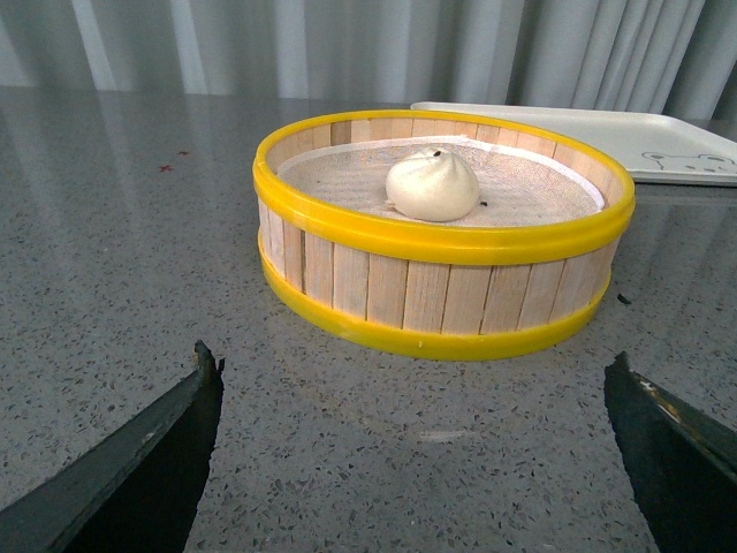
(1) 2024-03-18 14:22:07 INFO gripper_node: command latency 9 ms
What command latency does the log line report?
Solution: 9 ms
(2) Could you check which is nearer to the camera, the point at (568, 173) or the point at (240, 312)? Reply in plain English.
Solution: The point at (240, 312) is nearer the lens.
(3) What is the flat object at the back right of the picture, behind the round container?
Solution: It is a white tray.
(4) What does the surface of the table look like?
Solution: The table is grey with a speckled pattern of small dark spots.
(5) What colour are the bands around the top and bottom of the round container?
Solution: The bands are yellow.
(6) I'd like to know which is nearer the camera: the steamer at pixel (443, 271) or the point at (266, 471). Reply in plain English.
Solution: The point at (266, 471) is nearer the lens.
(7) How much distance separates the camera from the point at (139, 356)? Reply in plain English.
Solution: It's roughly 21.0 cm from the lens.
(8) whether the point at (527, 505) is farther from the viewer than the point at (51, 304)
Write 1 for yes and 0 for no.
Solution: 0
